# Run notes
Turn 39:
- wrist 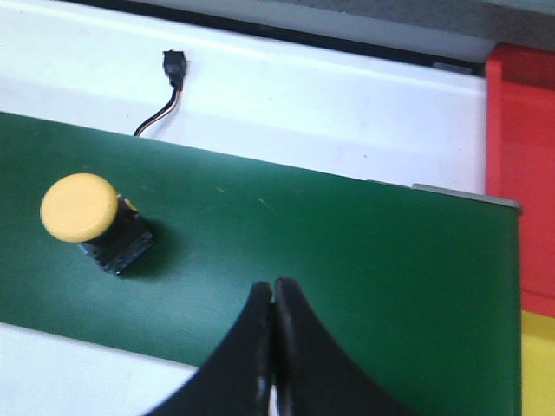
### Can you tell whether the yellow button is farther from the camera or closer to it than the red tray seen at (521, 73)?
closer

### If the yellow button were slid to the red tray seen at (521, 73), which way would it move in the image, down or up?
up

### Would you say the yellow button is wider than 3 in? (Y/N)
N

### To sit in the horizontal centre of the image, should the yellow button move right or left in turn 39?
right

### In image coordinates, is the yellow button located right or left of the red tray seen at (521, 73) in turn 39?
left

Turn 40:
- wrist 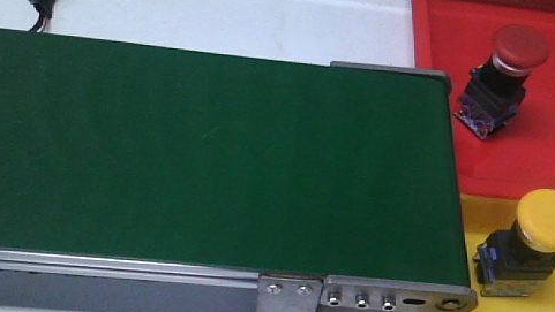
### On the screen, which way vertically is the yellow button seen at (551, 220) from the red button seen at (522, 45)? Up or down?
down

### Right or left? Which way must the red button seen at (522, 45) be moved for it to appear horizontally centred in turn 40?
left

